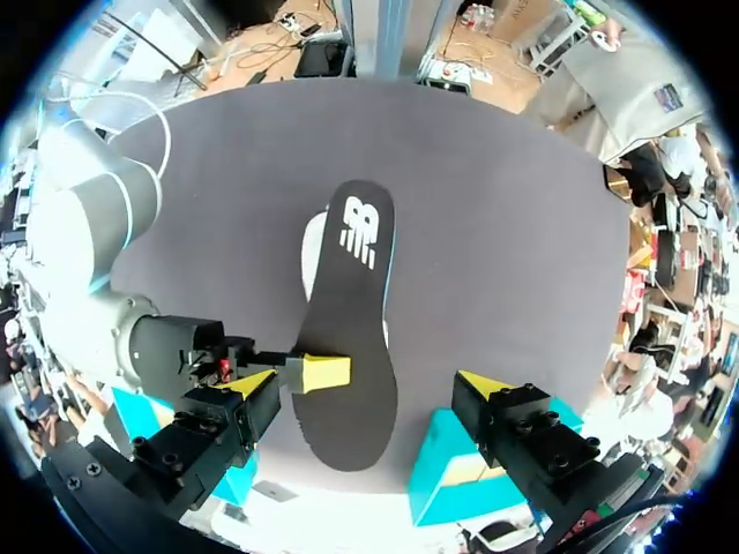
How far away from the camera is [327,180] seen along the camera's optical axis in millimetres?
384

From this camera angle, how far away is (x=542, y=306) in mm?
416

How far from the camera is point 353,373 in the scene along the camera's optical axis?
186 millimetres

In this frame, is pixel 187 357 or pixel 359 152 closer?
pixel 187 357

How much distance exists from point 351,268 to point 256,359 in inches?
4.04

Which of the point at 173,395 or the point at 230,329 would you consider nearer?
the point at 173,395

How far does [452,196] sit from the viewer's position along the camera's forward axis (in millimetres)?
388

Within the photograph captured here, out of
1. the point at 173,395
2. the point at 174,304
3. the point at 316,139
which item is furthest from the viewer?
the point at 174,304

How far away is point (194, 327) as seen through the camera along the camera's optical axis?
0.475 feet

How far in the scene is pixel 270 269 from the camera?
15.87 inches

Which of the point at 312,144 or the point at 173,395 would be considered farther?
the point at 312,144

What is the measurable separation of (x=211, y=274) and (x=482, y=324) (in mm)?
524

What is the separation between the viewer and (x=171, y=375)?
0.431ft

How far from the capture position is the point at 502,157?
1.230 feet

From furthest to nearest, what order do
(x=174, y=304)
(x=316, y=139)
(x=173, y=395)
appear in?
(x=174, y=304) > (x=316, y=139) > (x=173, y=395)

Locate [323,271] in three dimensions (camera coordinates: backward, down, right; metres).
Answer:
(-0.188, -0.008, -0.034)

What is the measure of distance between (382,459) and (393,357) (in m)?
0.281

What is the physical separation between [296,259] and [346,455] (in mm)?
313

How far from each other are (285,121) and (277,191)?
0.467 ft

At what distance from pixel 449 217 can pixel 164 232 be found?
1.920 ft

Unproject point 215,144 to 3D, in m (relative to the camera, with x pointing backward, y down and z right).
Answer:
(-0.368, -0.281, -0.310)

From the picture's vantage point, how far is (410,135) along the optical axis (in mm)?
372

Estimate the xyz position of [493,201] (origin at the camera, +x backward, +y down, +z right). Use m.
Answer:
(-0.388, -0.149, 0.231)
